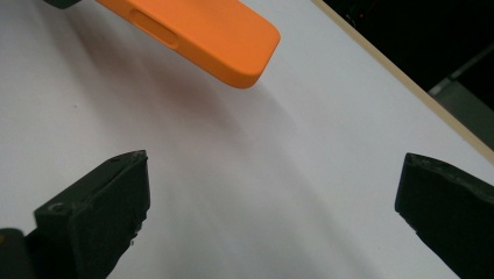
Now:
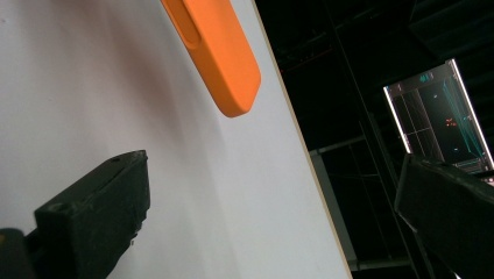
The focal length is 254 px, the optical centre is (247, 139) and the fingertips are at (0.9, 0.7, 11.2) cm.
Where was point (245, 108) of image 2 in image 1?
[253, 72]
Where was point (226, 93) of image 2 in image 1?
[225, 68]
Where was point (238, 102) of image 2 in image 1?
[241, 71]
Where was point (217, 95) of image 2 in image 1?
[219, 74]
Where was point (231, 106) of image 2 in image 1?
[237, 77]
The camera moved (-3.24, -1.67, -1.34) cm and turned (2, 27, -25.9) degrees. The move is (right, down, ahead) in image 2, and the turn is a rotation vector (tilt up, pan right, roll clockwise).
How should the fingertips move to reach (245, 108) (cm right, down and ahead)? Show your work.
In image 1: (253, 72)
Lens distortion: small
With the camera's turn undone = (253, 72) rotated by (-2, -27, 25.9) degrees = (161, 58)
Shift in x = 161 − 245 = -84 px
Pixels from centre = 161 − 247 = -86 px
Depth = (focal length × move right − pixels from centre × move ahead) / shift = (254 × (-3.24) − (-86) × (-1.34)) / (-84) = (-822.96 − 115.24) / (-84) = -938.2 / (-84) = 11.2 cm
Right of the camera = (x − centre x) × depth / focal length = (245 − 247) × 11.2 / 254 = -0.1 cm
Down from the camera = (y − centre y) × depth / focal length = (108 − 139) × 11.2 / 254 = -1.4 cm
Offset = (right, down, depth) − fingertips = (-0.1, -1.4, 11.2) − (0.9, 0.7, 11.2) = (-1.0, -2.1, 0.0) cm
Between the fingers? no
